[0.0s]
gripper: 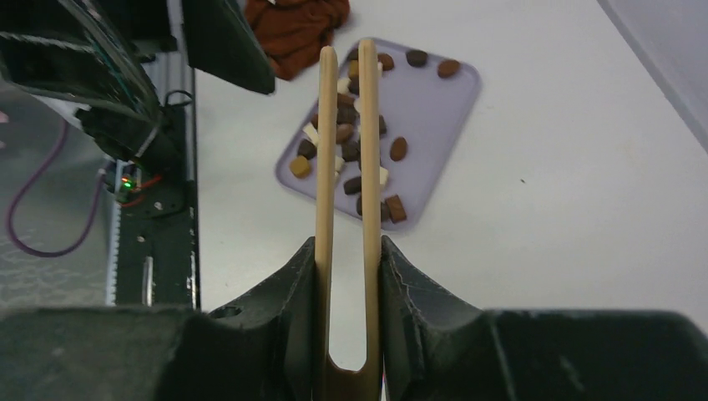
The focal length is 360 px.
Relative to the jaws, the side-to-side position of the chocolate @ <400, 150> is 7.0 centimeters to the right.
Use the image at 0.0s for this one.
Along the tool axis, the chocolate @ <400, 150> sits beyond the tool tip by 30.1 centimeters.
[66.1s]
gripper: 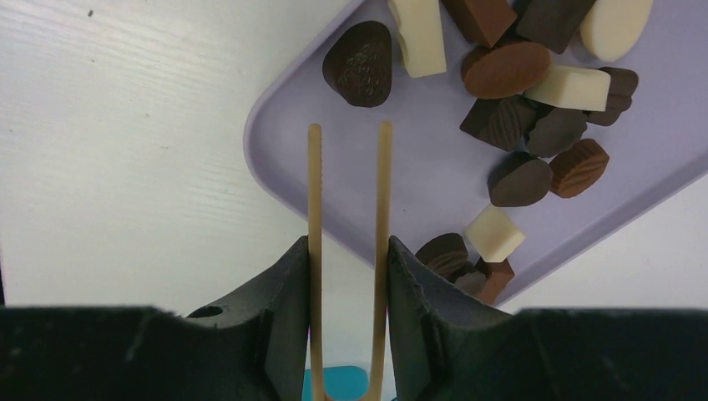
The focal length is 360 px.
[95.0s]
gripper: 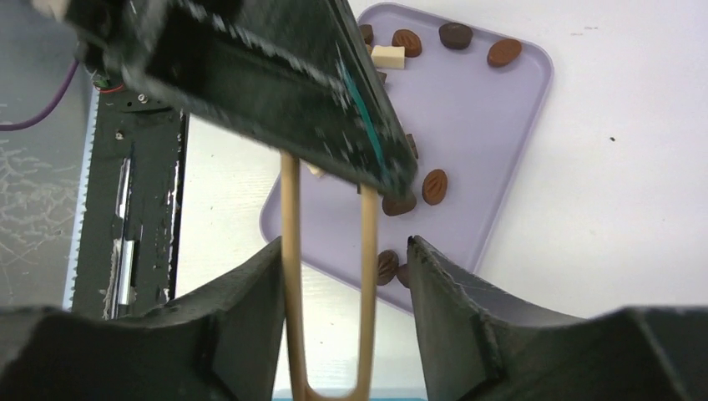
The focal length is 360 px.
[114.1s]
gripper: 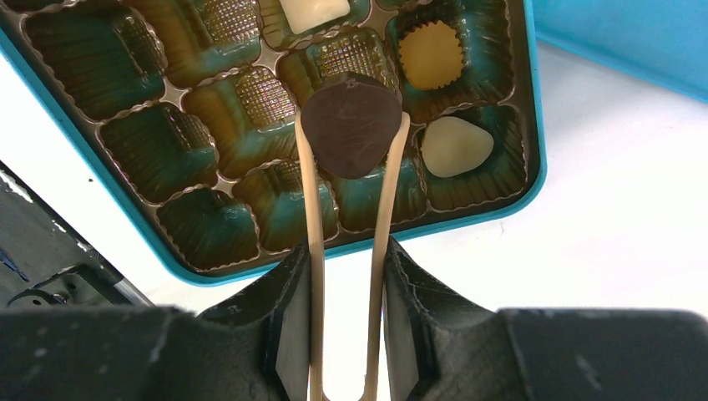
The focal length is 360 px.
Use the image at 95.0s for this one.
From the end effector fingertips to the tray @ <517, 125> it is 29.4 centimeters.
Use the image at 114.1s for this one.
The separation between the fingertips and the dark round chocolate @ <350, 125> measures 5.5 centimeters.
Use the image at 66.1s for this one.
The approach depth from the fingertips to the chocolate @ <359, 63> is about 5.2 centimeters.
